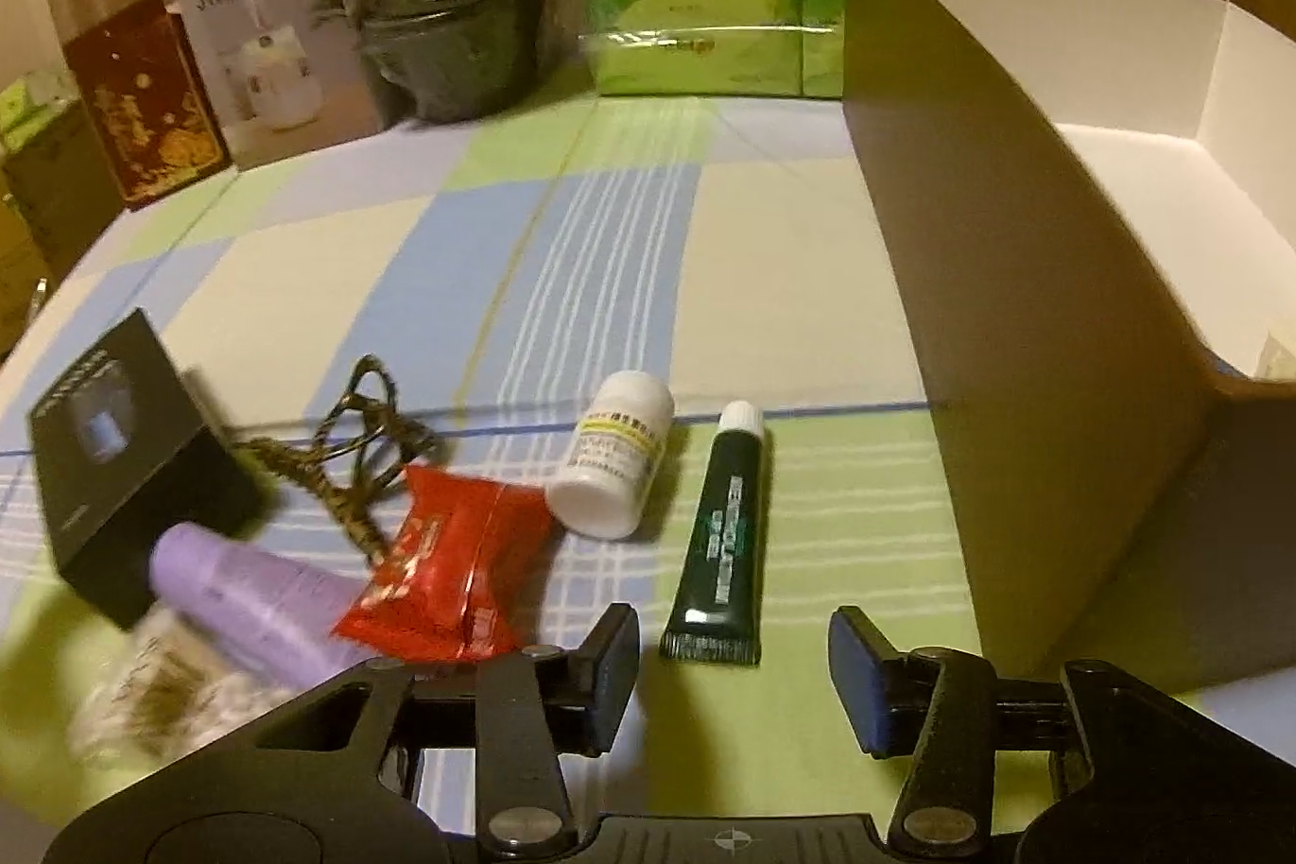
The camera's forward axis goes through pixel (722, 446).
Query: Where is the purple tube located with respect to the camera? Answer as x, y, z in centimeters, with axes x right, y down, z forward.
Result: (-12.8, 4.3, 16.3)
Query: How many centimeters is the small white bottle from the camera along each axis? The axes are x right, y down, z forward; give signed x, y, z.
Result: (-3.5, 1.0, 18.6)
